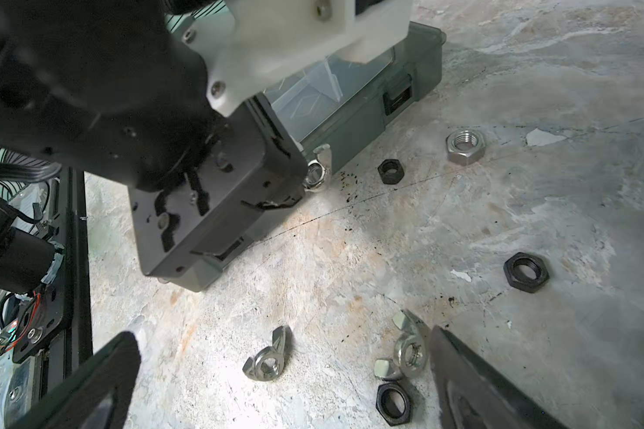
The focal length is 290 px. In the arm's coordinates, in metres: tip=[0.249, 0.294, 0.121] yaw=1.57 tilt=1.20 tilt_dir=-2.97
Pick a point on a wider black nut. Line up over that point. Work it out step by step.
Wider black nut: pixel (397, 417)
Spot straight below the gripper: (356, 390)
Offset right in the picture ≈ 0.021 m
Offset up in the picture ≈ -0.013 m
Picture right, in the arm's axes = (cos(yaw), sin(yaw)) = (cos(1.57), sin(1.57)) = (0.001, 1.000)
Picture up, in the arm's axes = (-sin(yaw), cos(yaw)) = (-1.000, 0.001)
Move = offset right × picture right + offset up × picture up = 0.021 × (0.001, 1.000) + (-0.013) × (-1.000, 0.001) = (0.013, 0.021) m
Goal = tip + move = (0.249, 0.294) + (0.013, 0.021) = (0.262, 0.315) m
Distance to move = √(0.013² + 0.021²) = 0.025 m
Lined up before the move (within 0.02 m)? 0.025 ≥ 0.02, so no
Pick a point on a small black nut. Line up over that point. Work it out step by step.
Small black nut: pixel (519, 280)
Spot straight below the gripper: (356, 390)
Offset right in the picture ≈ 0.102 m
Offset up in the picture ≈ 0.042 m
Picture right, in the arm's axes = (cos(yaw), sin(yaw)) = (cos(1.57), sin(1.57)) = (0.001, 1.000)
Picture up, in the arm's axes = (-sin(yaw), cos(yaw)) = (-1.000, 0.001)
Move = offset right × picture right + offset up × picture up = 0.102 × (0.001, 1.000) + 0.042 × (-1.000, 0.001) = (-0.042, 0.102) m
Goal = tip + move = (0.249, 0.294) + (-0.042, 0.102) = (0.207, 0.396) m
Distance to move = √((-0.042)² + 0.102²) = 0.110 m
Lined up before the move (within 0.02 m)? 0.110 ≥ 0.02, so no
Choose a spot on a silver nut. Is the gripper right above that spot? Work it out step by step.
Silver nut: pixel (464, 143)
Spot straight below the gripper: (356, 390)
Offset right in the picture ≈ 0.112 m
Offset up in the picture ≈ 0.144 m
Picture right, in the arm's axes = (cos(yaw), sin(yaw)) = (cos(1.57), sin(1.57)) = (0.001, 1.000)
Picture up, in the arm's axes = (-sin(yaw), cos(yaw)) = (-1.000, 0.001)
Move = offset right × picture right + offset up × picture up = 0.112 × (0.001, 1.000) + 0.144 × (-1.000, 0.001) = (-0.144, 0.112) m
Goal = tip + move = (0.249, 0.294) + (-0.144, 0.112) = (0.105, 0.406) m
Distance to move = √((-0.144)² + 0.112²) = 0.182 m
Lined up (within 0.02 m)? 0.182 ≥ 0.02, so no
